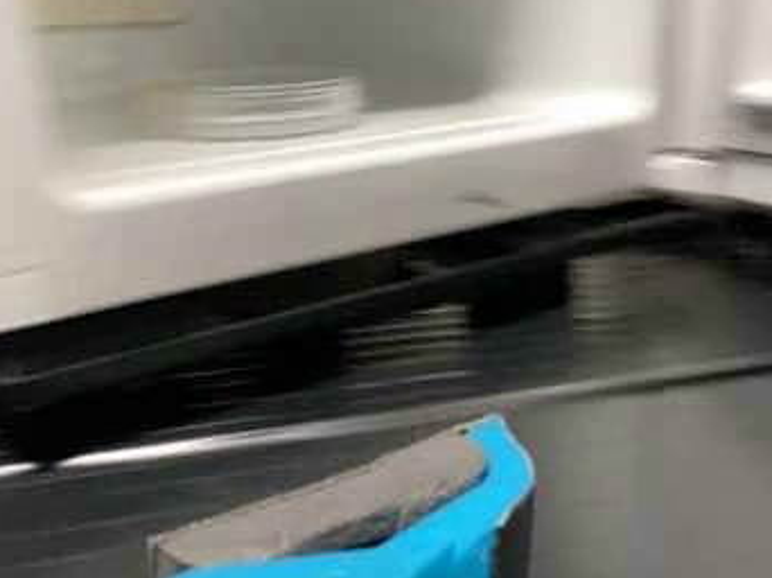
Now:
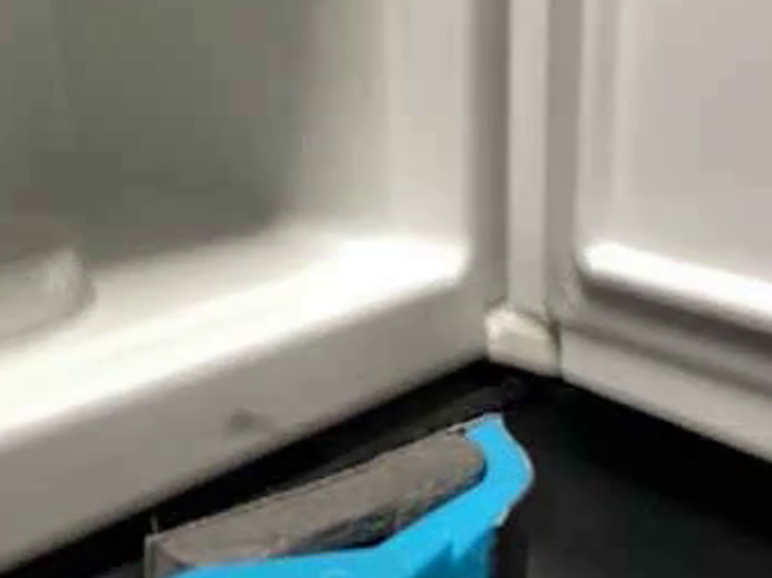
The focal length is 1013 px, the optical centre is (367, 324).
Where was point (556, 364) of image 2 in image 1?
[716, 190]
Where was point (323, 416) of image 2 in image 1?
[528, 209]
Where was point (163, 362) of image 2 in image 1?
[422, 143]
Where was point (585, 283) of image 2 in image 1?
[741, 113]
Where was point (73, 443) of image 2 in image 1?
[364, 184]
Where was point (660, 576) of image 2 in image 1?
out of view
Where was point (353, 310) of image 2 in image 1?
[555, 130]
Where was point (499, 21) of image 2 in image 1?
out of view
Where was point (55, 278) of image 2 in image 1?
[336, 99]
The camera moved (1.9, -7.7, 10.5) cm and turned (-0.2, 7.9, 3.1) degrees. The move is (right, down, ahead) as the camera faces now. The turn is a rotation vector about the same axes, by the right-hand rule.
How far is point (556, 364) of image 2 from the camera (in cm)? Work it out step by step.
Same point in image 1: (716, 190)
Lens distortion: small
Corrected for the turn = (716, 190) rotated by (0.2, -7.9, -3.1) degrees = (559, 177)
Disparity in y = 177 - 364 = -187 px
Pixels from centre = 177 - 324 = -147 px
Depth = (focal length · move down - pixels from centre · move ahead) / disparity = (1013 · (-7.7) - (-147) · 10.5) / (-187) = (-7800.1 - (-1543.5)) / (-187) = -6256.6 / (-187) = 33.5 cm
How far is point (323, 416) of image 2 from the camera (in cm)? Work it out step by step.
Same point in image 1: (528, 209)
Lens distortion: small
Corrected for the turn = (528, 209) rotated by (0.2, -7.9, -3.1) degrees = (381, 202)
Disparity in y = 202 - 416 = -214 px
Pixels from centre = 202 - 324 = -122 px
Depth = (focal length · move down - pixels from centre · move ahead) / disparity = (1013 · (-7.7) - (-122) · 10.5) / (-214) = (-7800.1 - (-1281)) / (-214) = -6519.1 / (-214) = 30.5 cm
